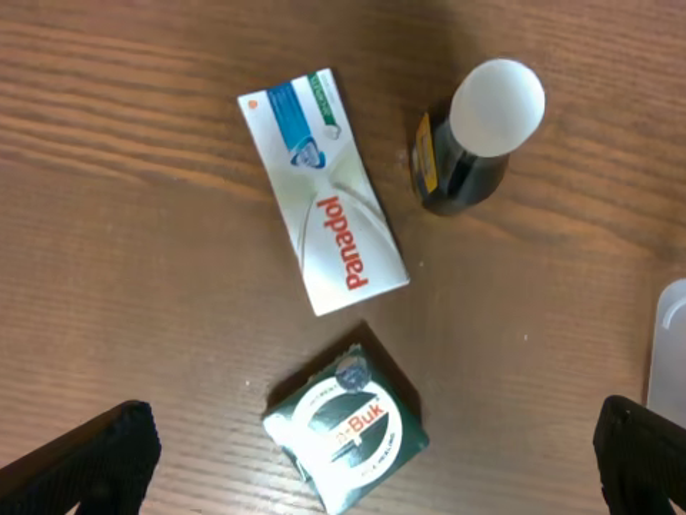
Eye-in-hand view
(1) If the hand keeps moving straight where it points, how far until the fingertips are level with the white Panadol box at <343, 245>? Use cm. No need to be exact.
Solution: 14 cm
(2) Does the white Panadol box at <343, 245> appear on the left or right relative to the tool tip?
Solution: Left
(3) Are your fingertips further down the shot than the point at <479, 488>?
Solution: No
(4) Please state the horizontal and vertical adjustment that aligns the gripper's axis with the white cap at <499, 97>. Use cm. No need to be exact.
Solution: 5 cm right, 5 cm up
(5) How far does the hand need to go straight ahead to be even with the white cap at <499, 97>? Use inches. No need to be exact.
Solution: 4 in
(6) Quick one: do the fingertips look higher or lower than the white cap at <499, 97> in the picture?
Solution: Lower
